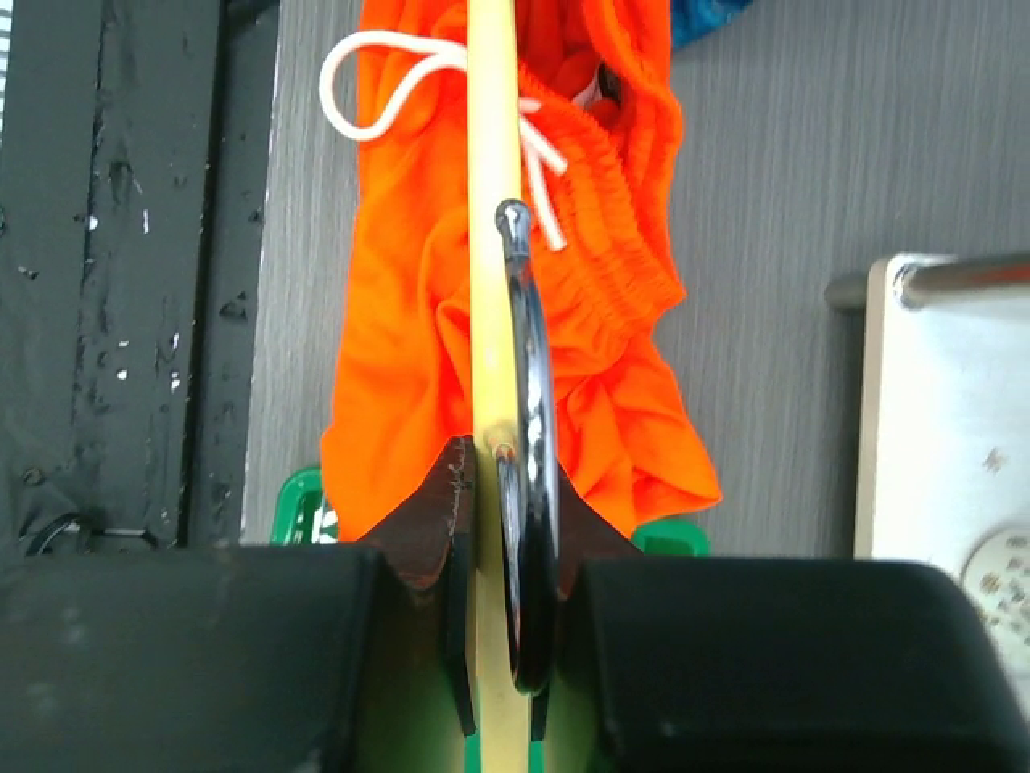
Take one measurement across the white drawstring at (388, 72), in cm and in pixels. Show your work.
Actual size ≈ 4.0 cm
Edges: (357, 32), (406, 96)
Apparent size = √((406 − 357)² + (96 − 32)²) = 81 px
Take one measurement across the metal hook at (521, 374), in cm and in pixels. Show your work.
Actual size ≈ 9.0 cm
Edges: (513, 200), (537, 692)
Apparent size = √((537 − 513)² + (692 − 200)²) = 493 px
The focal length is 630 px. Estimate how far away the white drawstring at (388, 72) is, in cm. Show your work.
Distance from the camera = focal length × actual size ÷ apparent size = 630 × 4.0 ÷ 81 = 31.1 cm
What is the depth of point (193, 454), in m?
0.385
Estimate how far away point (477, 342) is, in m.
0.132
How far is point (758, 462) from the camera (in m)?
0.447
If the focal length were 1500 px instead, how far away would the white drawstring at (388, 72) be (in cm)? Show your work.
Distance from the camera = focal length × actual size ÷ apparent size = 1500 × 4.0 ÷ 81 = 74.1 cm
